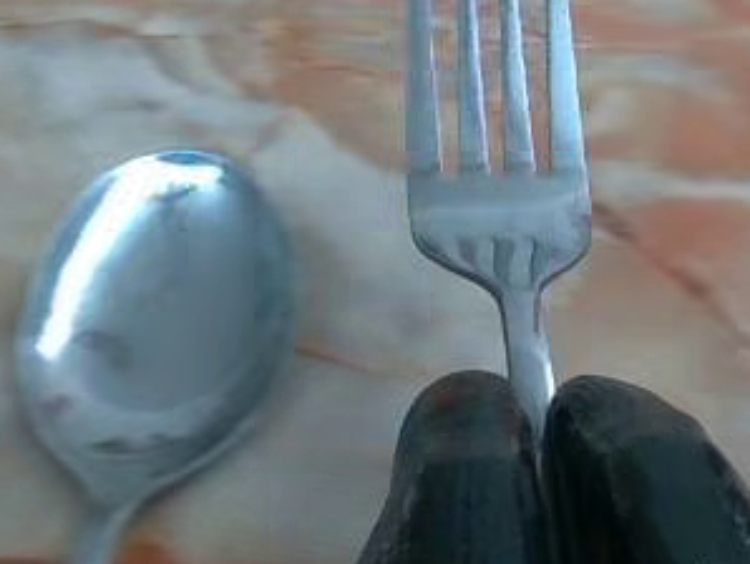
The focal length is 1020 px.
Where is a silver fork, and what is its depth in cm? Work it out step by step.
Position in the image: (507, 227)
Edge pixels: (407, 188), (586, 181)
Apparent size = √((586 - 407)² + (188 - 181)²) = 179 px
True size ≈ 2.5 cm
Distance = focal length · true size / apparent size = 1020 · 2.5 / 179 = 14.2 cm
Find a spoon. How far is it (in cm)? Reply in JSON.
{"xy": [159, 313], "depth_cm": 14.2}
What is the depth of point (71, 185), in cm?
18.7
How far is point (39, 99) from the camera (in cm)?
20.7
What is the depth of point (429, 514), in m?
0.07
